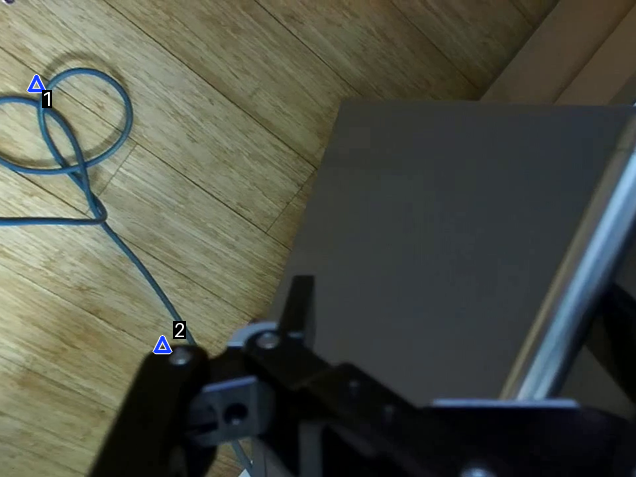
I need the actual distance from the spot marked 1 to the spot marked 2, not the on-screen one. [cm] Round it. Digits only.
45
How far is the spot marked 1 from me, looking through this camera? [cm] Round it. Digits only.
72
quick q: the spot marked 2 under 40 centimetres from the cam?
no
